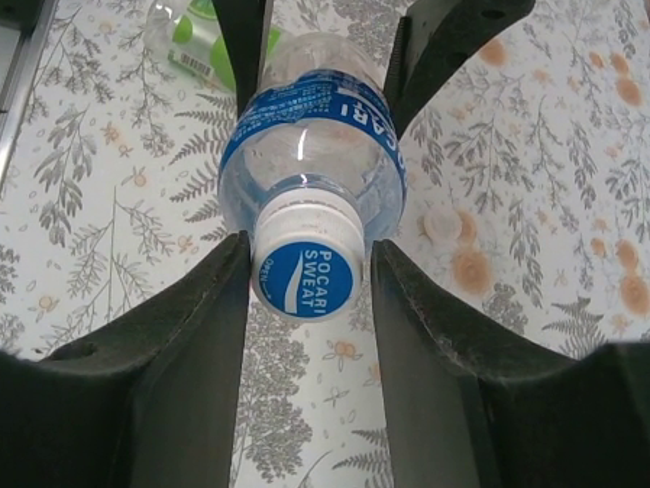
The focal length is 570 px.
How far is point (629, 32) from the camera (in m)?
0.75
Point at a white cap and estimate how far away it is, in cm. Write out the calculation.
Location: (309, 242)
Edge pixels: (308, 188), (308, 322)
Span in pixels = 322 - 188 = 134 px
Actual span ≈ 3.5 cm
Depth = focal length × actual span / span in pixels = 570 × 3.5 / 134 = 14.9 cm
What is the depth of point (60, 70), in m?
0.44
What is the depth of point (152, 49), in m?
0.47
